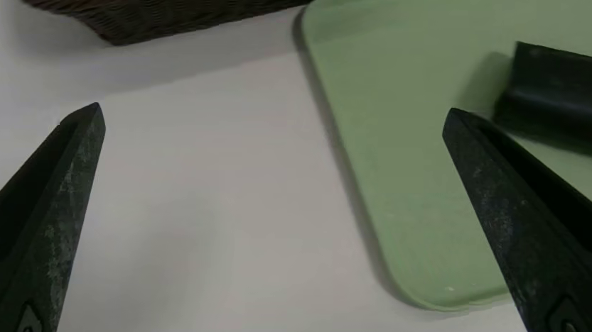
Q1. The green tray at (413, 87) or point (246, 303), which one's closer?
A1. Point (246, 303)

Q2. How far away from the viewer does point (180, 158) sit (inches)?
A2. 13.7 in

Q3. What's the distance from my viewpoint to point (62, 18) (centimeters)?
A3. 40.2 cm

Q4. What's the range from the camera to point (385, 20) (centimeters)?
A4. 40.2 cm

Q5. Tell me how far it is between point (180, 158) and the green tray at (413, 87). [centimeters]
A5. 19.3 cm

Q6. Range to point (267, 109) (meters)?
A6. 0.367 m

